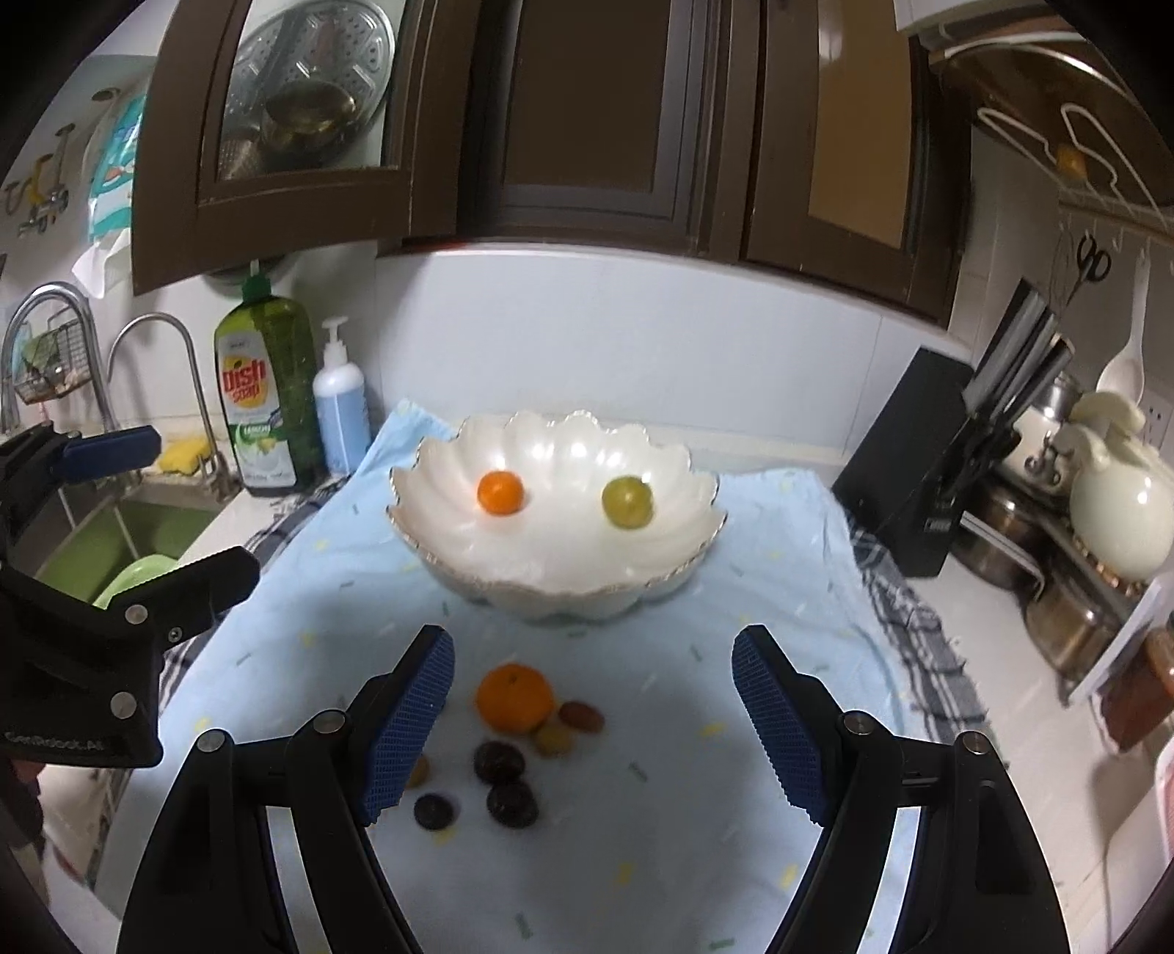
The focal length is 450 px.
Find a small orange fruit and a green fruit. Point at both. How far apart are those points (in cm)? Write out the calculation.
Small orange fruit: at (501, 492), depth ≈ 41.6 cm
Green fruit: at (628, 501), depth ≈ 40.6 cm
Difference in the image plane ≈ 11.7 cm
Depth difference = 41.6 − 40.6 = 1.0 cm
Total distance = √(difference in the image plane² + depth difference²) = √(11.7² + 1.0²) = 11.7 cm
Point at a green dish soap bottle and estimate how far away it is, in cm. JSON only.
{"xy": [265, 388], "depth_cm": 36.1}
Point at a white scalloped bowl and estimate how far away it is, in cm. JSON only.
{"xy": [557, 579], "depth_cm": 36.2}
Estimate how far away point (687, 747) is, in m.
0.247
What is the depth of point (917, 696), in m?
0.274
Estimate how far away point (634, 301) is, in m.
0.439
